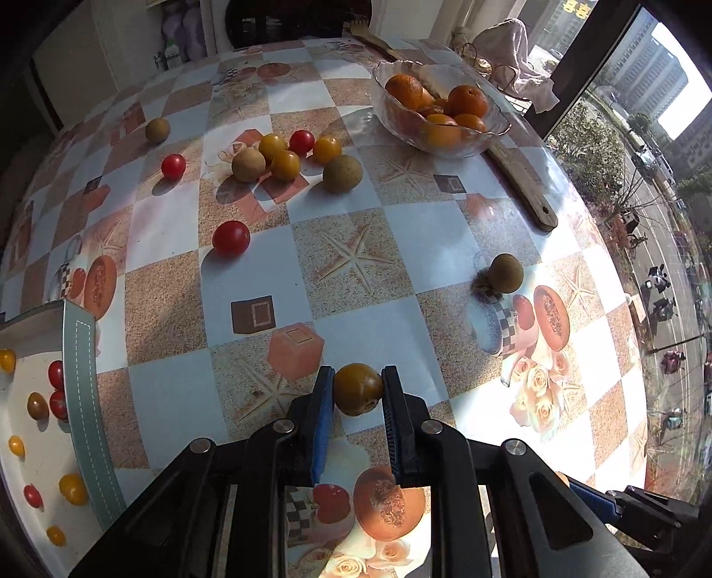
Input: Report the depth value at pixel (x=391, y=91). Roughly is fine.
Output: 6 inches
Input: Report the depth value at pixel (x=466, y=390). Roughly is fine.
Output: 6 inches
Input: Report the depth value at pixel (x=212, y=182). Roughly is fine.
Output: 7 inches
